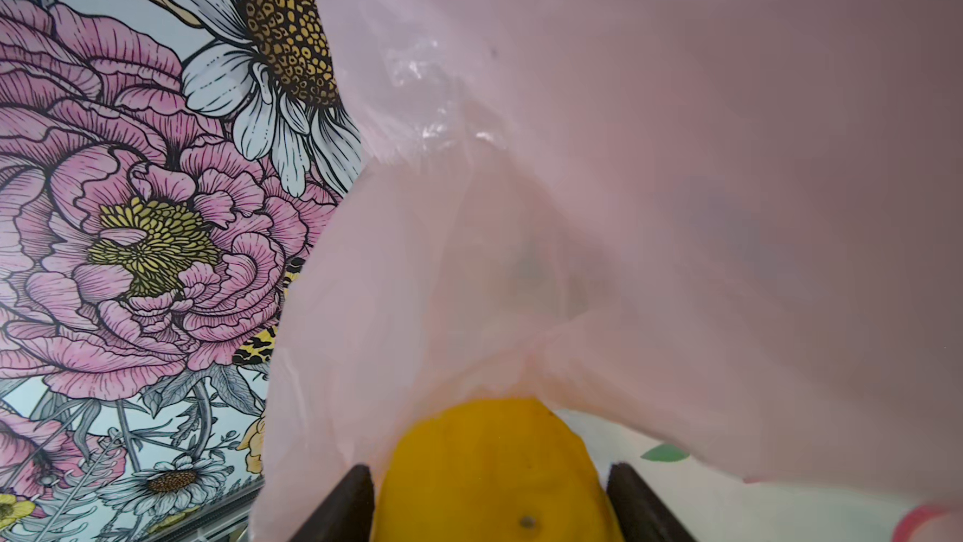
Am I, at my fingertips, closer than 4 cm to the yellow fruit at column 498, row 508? Yes
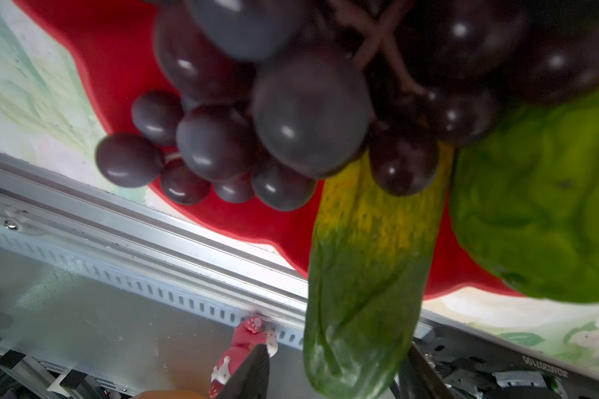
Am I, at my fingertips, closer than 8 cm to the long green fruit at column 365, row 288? Yes
